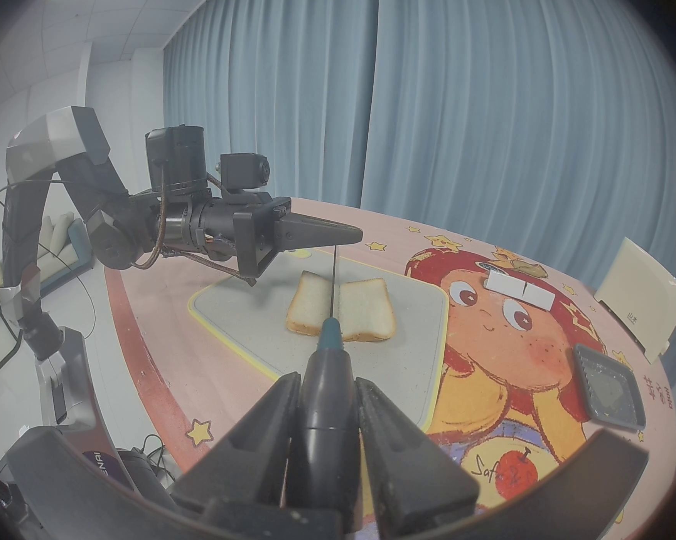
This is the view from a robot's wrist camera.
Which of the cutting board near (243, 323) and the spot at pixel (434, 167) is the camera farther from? Probably the spot at pixel (434, 167).
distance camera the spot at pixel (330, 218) Close to 480 mm.
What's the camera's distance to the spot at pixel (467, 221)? Roughly 836 mm from the viewpoint.
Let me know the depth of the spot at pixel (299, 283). I'd say 217 mm.
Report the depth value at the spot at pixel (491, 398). 120 mm or so.
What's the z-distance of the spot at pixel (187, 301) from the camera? Estimated at 193 mm.
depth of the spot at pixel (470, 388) Roughly 131 mm.
